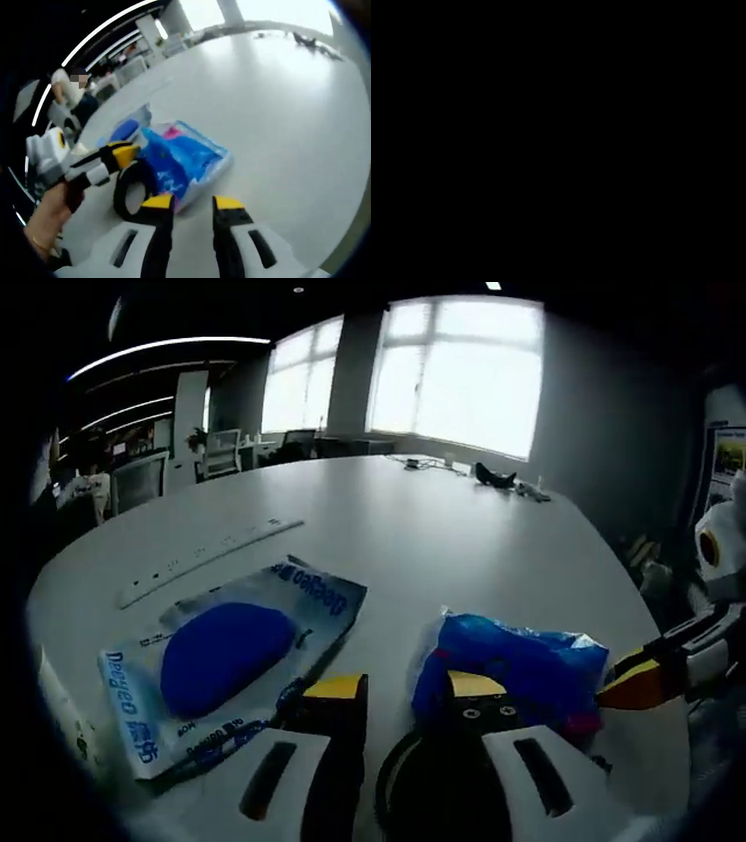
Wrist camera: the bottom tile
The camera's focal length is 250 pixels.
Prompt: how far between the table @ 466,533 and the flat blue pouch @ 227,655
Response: 36.1 cm.

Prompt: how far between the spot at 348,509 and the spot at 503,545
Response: 26.4 cm.

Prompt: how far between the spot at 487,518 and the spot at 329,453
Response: 237.2 cm.

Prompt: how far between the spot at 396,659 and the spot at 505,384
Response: 238.2 cm.

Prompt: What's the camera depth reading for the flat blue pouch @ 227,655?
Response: 12.3 cm.

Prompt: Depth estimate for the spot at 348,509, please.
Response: 41.4 cm.

